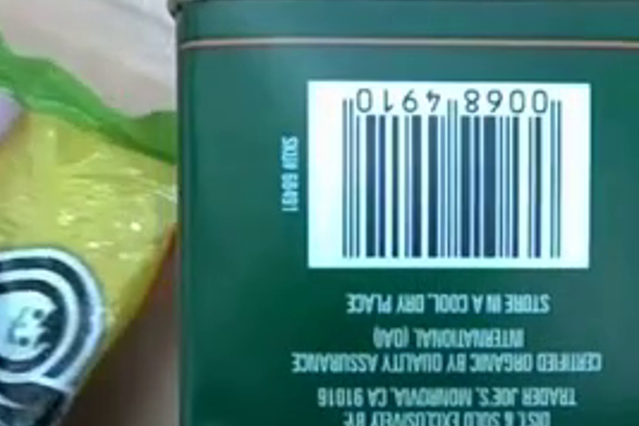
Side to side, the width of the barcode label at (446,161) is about 1.8 cm.
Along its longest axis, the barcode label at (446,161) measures 2.9 cm.
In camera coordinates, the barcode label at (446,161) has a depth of 7.8 cm.
